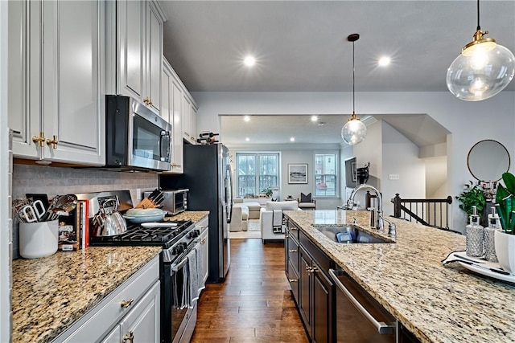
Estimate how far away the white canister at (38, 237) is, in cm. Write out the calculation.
Edge pixels: (18, 238), (58, 238)
True size ≈ 18.5 cm
Apparent size = 58 - 18 = 40 px
Focal length ≈ 280 px
Distance from the camera = focal length · true size / apparent size = 280 · 18.5 / 40 = 129.5 cm
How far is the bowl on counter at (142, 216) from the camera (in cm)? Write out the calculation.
Edge pixels: (123, 216), (165, 215)
True size ≈ 34.5 cm
Apparent size = √((165 - 123)² + (216 - 215)²) = 42 px
Distance from the camera = focal length · true size / apparent size = 280 · 34.5 / 42 = 230.0 cm
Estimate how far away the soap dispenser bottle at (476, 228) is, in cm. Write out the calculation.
Edge pixels: (475, 206), (474, 257)
True size ≈ 21.8 cm
Apparent size = √((475 - 474)² + (257 - 206)²) = 51 px
Distance from the camera = focal length · true size / apparent size = 280 · 21.8 / 51 = 119.7 cm
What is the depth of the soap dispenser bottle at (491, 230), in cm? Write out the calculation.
Edge pixels: (494, 206), (489, 261)
True size ≈ 22.0 cm
Apparent size = √((494 - 489)² + (261 - 206)²) = 55 px
Distance from the camera = focal length · true size / apparent size = 280 · 22.0 / 55 = 112.0 cm
